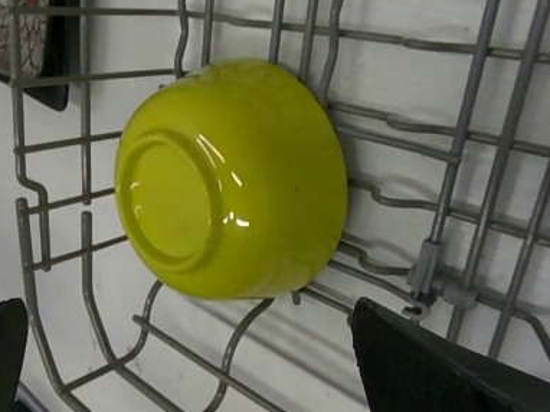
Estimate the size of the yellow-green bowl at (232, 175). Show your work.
Real span ~ 9.7 cm
Edges: (231, 61), (231, 296)
Span in pixels = 296 - 61 = 235 px
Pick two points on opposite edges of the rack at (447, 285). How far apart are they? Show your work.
Real span ~ 21.2 cm
Edges: (17, 214), (547, 214)
Span in pixels = 547 - 17 = 530 px
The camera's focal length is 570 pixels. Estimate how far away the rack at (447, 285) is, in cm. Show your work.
Depth = focal length * real span / span in pixels = 570 * 21.2 / 530 = 22.8 cm
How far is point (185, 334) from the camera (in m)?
0.349
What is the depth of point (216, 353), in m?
0.332
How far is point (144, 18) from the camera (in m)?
0.310
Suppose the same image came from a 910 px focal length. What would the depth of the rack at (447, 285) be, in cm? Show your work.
Depth = focal length * real span / span in pixels = 910 * 21.2 / 530 = 36.4 cm
